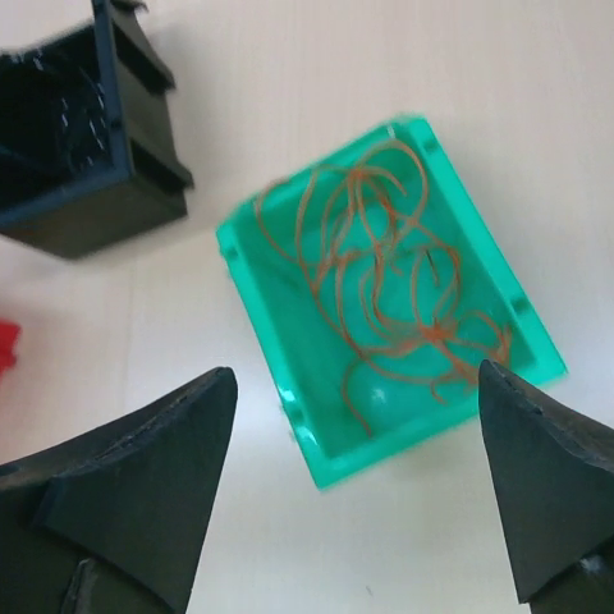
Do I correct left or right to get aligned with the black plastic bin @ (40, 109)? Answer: For alignment with the black plastic bin @ (40, 109), the direction of travel is left.
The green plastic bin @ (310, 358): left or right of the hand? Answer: Relative to the gripper, the green plastic bin @ (310, 358) is on the left.
